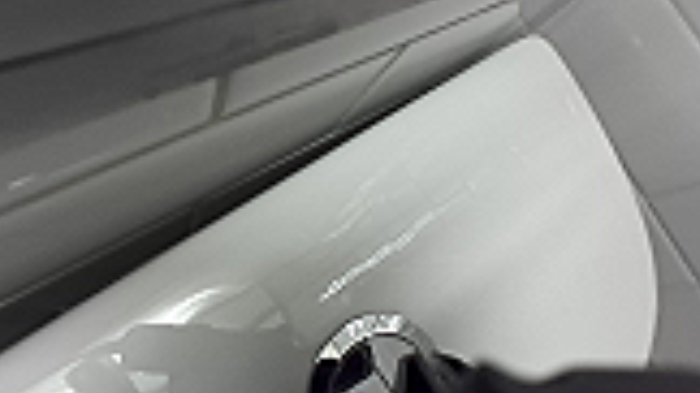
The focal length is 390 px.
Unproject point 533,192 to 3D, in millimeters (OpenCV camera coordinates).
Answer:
(97, -2, 205)

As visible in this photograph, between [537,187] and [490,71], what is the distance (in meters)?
0.072

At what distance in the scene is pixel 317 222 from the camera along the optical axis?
0.530 ft

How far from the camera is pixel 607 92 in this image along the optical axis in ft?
0.910

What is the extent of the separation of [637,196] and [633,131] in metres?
0.052

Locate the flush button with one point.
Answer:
[365,347]

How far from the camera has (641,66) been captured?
0.840 feet

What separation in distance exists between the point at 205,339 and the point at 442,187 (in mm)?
122

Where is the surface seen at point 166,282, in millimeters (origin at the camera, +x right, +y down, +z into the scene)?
(-66, 31, 138)

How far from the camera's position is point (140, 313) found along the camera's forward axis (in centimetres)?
13.2

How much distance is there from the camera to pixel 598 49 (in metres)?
0.269

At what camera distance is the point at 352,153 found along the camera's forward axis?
17.8 cm

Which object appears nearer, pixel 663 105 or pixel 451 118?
pixel 451 118

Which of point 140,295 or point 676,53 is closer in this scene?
point 140,295

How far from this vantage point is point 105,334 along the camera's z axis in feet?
0.414

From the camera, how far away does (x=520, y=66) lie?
23.3 centimetres

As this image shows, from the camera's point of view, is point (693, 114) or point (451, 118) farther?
point (693, 114)

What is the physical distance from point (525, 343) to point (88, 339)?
0.175 meters
